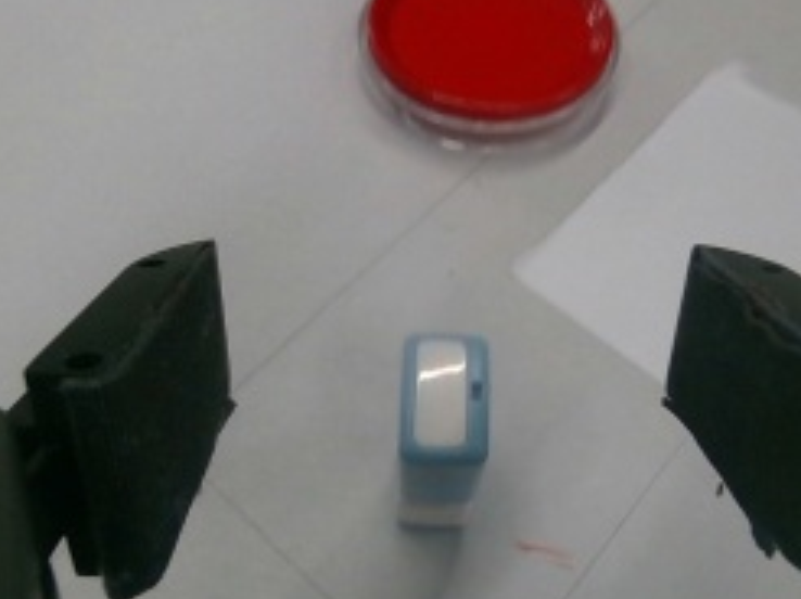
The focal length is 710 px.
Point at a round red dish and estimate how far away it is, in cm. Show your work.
Location: (493, 37)
Edges: (369, 45), (613, 45)
Apparent size = 613 - 369 = 244 px
True size ~ 7.3 cm
Depth = focal length * true size / apparent size = 710 * 7.3 / 244 = 21.2 cm
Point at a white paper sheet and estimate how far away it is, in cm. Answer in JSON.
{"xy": [747, 180], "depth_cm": 20.7}
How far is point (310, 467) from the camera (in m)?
0.170
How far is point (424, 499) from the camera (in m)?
0.135
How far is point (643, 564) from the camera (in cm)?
16.1
